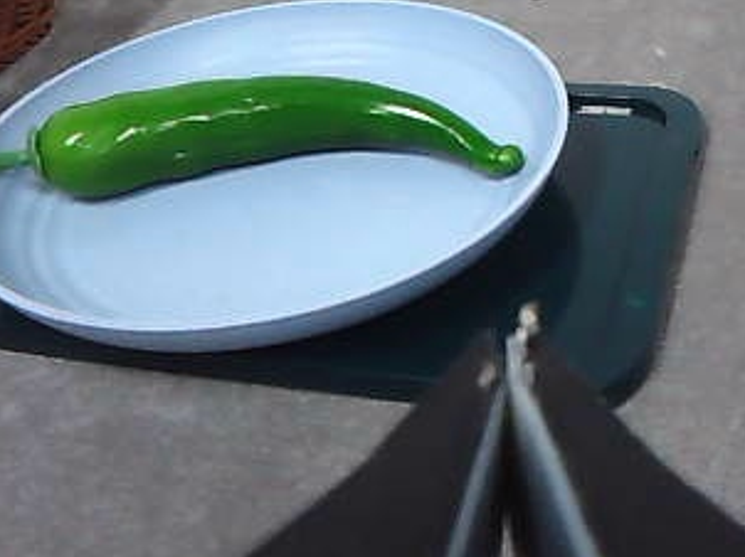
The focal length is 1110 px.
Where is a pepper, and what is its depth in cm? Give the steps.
Position in the image: (119, 144)
Opposite edges: (27, 145), (468, 121)
Size in the image = √((468 − 27)² + (145 − 121)²) = 442 px
Actual size ≈ 14.6 cm
Distance = focal length × actual size / size in the image = 1110 × 14.6 / 442 = 36.7 cm
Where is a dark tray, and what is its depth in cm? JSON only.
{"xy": [590, 255], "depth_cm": 34.2}
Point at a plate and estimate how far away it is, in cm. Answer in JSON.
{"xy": [299, 247], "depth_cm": 35.2}
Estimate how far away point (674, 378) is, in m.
0.297
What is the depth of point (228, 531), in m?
0.269
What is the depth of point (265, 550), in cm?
8.4
